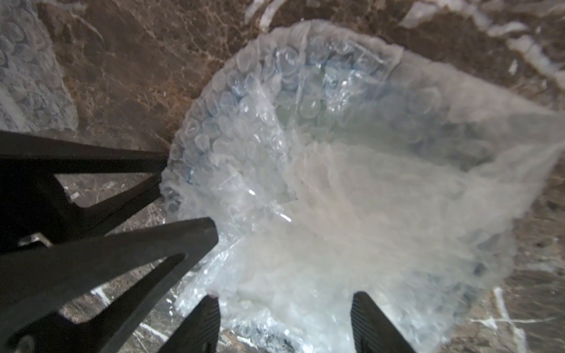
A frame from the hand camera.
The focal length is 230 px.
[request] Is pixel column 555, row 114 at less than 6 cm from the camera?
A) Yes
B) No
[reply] B)
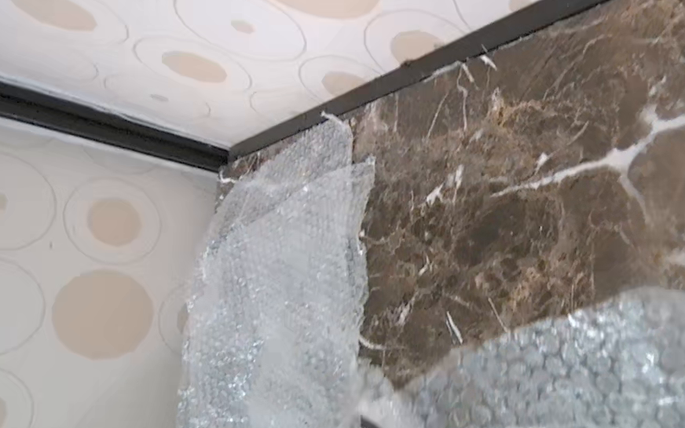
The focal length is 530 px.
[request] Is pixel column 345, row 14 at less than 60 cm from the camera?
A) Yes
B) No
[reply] A)
